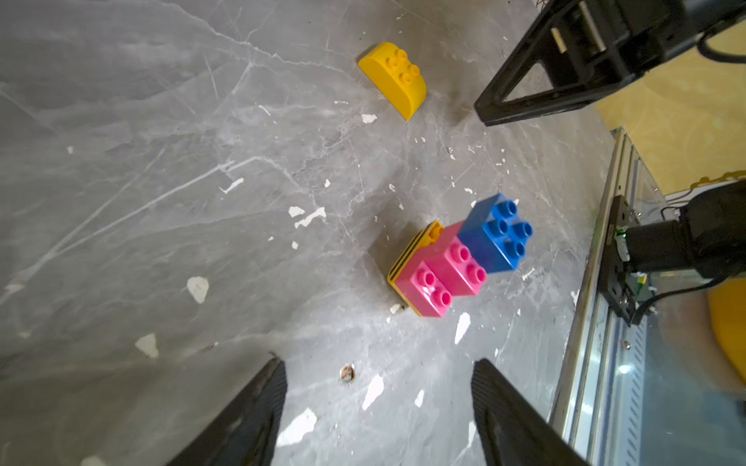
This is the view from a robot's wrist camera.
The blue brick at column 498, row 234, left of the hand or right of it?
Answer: From what I can see, right.
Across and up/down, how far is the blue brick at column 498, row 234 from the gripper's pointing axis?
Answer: It's 6.6 cm to the right and 2.1 cm up.
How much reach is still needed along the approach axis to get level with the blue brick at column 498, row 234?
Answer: It's 6.0 cm.
